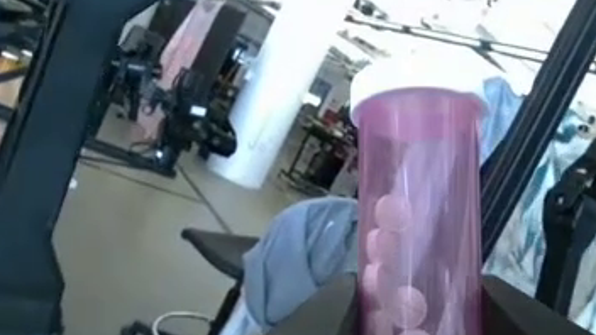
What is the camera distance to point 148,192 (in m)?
3.859

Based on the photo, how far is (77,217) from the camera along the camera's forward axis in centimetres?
298.7

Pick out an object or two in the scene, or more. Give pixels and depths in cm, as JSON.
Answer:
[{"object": "pink medicine bottle", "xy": [419, 251], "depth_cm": 9.2}]

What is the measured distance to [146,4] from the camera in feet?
1.170

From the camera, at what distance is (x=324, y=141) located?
15.666 ft

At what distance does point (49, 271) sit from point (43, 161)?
0.231 feet

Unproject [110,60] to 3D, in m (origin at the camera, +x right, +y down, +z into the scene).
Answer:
(-0.113, -0.065, 0.361)

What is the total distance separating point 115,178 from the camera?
3.802 metres

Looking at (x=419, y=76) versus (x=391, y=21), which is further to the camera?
(x=391, y=21)

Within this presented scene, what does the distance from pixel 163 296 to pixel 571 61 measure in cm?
235.9

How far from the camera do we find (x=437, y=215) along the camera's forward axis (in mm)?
94

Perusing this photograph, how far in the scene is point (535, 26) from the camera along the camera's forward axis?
160.48 inches

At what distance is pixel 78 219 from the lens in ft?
9.762

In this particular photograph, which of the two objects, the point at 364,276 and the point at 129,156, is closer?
the point at 364,276

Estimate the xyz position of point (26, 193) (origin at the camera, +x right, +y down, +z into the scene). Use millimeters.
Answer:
(-164, 17, 358)

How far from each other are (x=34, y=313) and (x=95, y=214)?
114.04 inches

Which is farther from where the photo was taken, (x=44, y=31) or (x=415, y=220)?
(x=44, y=31)

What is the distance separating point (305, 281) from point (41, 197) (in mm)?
1596
